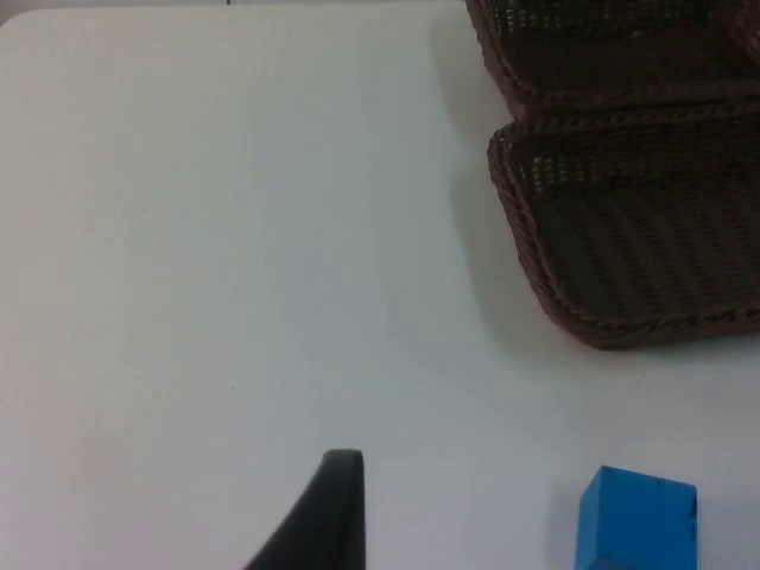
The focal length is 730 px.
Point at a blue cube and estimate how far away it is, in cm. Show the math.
Pixel: (637, 521)
Edge pixels: (580, 518), (696, 518)
Apparent size = 696 - 580 = 116 px
Actual size: about 5.9 cm
Depth = focal length * actual size / apparent size = 730 * 5.9 / 116 = 37.1 cm
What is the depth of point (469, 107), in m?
0.637
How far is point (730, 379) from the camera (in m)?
0.474
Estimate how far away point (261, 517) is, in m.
0.414
